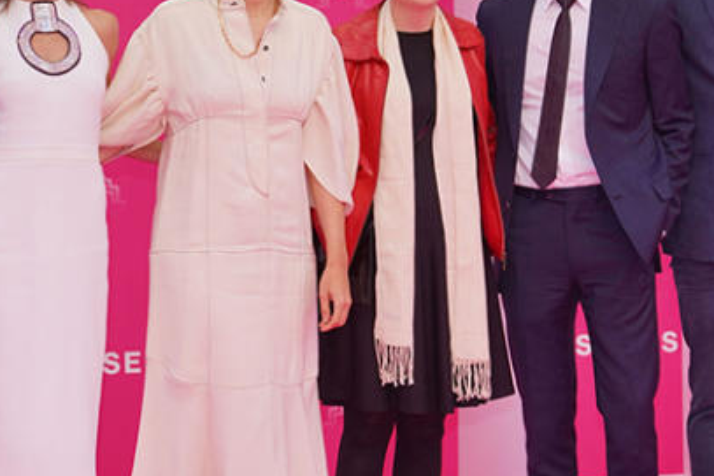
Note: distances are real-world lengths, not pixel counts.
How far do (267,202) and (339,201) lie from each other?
7.1 inches

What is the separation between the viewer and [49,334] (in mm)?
3708

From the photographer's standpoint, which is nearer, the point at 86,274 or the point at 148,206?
the point at 86,274

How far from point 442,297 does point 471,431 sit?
2.17m

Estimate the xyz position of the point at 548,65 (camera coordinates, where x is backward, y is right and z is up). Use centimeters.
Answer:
(-404, 45, 40)

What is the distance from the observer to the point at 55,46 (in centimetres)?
373

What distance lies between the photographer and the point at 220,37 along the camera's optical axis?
3.78m

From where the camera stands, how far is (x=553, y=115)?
400cm

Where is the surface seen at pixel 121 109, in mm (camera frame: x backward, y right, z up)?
(-3825, -509, 278)

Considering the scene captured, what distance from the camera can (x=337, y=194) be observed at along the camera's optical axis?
386cm

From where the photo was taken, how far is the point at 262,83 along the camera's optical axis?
3779mm

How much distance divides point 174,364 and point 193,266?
0.74ft

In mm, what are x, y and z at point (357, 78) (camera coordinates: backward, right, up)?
(-4014, 1, 369)

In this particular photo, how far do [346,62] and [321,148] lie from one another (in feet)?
0.88

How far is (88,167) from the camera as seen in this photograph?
3.76 metres

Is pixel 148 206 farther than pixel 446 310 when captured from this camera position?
Yes

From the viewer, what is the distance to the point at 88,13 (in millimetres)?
3851

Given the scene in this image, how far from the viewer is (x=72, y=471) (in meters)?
3.76

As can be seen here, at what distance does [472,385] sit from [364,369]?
263 millimetres

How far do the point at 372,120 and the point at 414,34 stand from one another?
24cm
